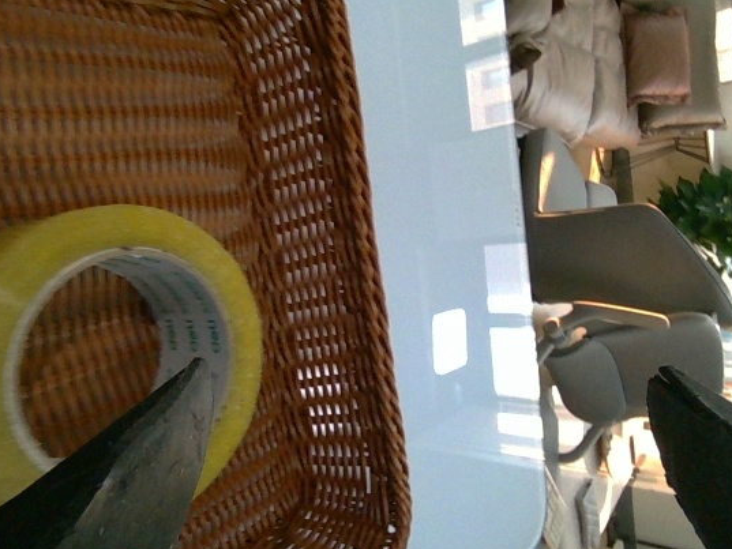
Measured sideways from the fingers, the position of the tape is 7.9 cm to the left.
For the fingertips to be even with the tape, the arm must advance 10.2 cm.
